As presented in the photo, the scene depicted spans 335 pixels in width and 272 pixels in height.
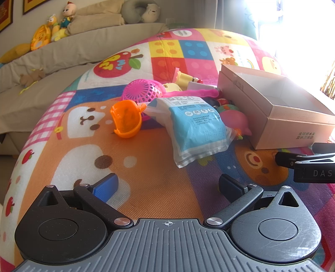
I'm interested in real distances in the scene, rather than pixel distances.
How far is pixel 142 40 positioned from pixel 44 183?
0.52m

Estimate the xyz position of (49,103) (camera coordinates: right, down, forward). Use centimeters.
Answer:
(-55.2, -16.2, 56.2)

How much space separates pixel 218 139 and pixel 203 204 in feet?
0.23

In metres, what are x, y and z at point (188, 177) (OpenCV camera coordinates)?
(0.022, 0.041, 0.160)

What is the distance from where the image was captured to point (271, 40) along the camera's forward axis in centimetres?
196.6

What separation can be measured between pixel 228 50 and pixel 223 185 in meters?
0.52

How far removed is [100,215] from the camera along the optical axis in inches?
2.57

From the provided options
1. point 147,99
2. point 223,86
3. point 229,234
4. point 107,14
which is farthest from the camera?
point 107,14

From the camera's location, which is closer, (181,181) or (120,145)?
(181,181)

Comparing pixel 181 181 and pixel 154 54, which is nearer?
pixel 181 181

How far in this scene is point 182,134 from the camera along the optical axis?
150mm

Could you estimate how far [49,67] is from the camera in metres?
0.94

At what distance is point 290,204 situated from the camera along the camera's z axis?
0.07 metres

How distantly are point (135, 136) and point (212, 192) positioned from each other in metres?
0.12

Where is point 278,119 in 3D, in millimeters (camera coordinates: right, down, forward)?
(137, -23, 158)

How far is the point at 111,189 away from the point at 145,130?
113mm

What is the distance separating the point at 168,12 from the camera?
100.8cm

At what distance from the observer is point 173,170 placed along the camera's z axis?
167 millimetres

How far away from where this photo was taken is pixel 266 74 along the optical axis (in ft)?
1.01

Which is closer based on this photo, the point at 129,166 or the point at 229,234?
the point at 229,234

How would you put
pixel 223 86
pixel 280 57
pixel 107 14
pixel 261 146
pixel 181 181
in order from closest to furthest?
1. pixel 181 181
2. pixel 261 146
3. pixel 223 86
4. pixel 107 14
5. pixel 280 57

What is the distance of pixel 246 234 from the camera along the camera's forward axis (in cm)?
4.8

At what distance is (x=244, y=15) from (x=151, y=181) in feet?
5.36
